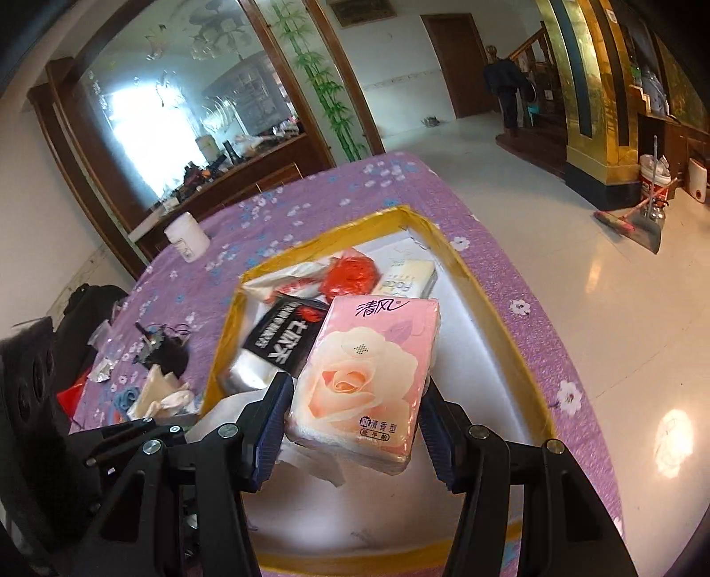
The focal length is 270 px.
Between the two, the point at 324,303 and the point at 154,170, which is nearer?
the point at 324,303

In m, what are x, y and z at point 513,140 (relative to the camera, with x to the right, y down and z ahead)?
(1.709, -1.737, 2.085)

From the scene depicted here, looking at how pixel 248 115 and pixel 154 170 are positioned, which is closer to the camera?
pixel 248 115

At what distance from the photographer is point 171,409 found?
222mm

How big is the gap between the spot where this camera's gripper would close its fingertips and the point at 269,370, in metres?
0.10

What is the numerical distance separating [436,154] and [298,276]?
117.95 inches

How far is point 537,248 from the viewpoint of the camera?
1189 millimetres

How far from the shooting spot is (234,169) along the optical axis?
1105 mm

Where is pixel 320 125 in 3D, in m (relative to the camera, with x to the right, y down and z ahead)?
(-0.146, -0.885, 1.119)

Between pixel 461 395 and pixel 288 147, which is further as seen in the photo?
pixel 288 147

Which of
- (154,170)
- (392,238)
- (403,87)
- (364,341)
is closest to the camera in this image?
(364,341)

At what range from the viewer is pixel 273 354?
0.21 meters

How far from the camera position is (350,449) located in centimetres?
8.8

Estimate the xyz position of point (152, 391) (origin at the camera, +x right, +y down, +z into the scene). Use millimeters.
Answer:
(-202, 87, 215)

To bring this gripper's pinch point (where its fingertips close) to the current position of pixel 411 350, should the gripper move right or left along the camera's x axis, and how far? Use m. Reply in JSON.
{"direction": "right", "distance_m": 0.023}

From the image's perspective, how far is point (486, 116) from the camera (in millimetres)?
3310

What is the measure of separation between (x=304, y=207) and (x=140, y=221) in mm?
1488

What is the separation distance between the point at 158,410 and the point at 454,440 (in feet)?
0.90

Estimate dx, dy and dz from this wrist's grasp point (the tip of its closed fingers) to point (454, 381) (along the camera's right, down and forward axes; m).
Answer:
(0.072, 0.016, 0.048)

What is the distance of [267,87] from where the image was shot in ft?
3.30

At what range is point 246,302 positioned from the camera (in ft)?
1.06

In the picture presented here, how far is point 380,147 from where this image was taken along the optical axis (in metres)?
1.14

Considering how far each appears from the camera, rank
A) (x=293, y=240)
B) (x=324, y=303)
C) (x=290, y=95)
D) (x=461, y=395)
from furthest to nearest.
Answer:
(x=290, y=95) → (x=293, y=240) → (x=324, y=303) → (x=461, y=395)

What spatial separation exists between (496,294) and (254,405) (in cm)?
21.0

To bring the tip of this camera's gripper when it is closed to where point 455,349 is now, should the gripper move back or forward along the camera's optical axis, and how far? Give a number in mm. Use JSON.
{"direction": "forward", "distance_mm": 65}

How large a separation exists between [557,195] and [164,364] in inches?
87.27

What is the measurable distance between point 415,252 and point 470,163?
2507 mm
